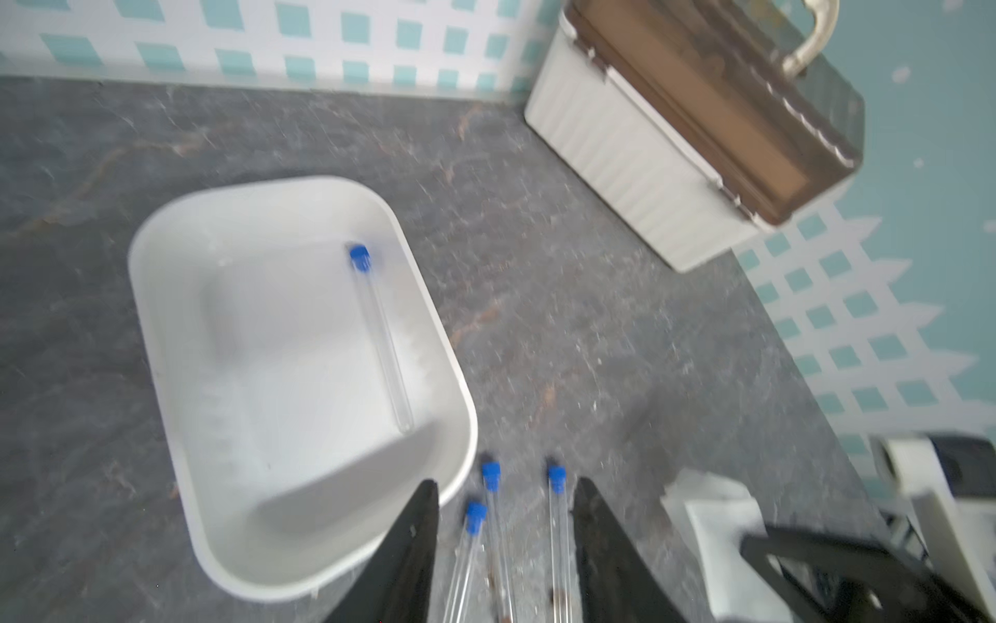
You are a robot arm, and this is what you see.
Q: Compute the offset of the test tube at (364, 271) from the fingertips (where they meet when closed) in the camera frame, x forward, y left, z up, in centimeters.
A: (22.8, 12.8, 7.8)
